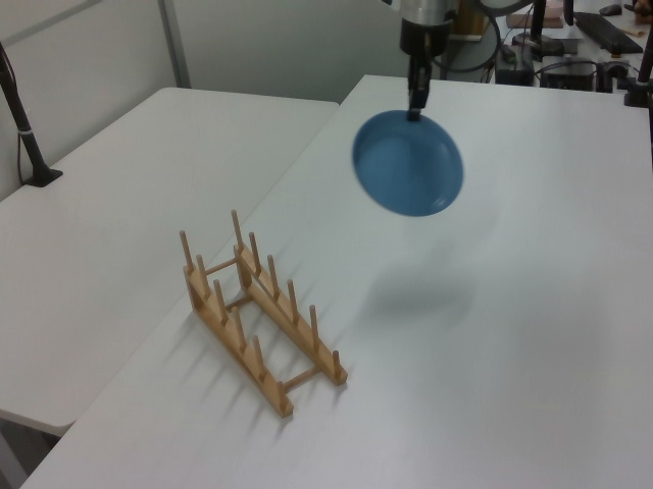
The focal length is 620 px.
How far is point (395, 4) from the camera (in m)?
0.94
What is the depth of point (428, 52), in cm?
95.0
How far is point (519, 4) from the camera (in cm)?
79.4
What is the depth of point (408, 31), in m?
0.94
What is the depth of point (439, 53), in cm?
95.8
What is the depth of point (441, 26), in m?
0.94
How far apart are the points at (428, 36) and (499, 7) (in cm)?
15.7
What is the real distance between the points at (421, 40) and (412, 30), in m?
0.02
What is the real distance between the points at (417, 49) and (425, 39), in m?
0.02
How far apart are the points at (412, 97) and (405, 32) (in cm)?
10.1
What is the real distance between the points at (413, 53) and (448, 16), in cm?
7.5
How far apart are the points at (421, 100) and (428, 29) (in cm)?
11.2
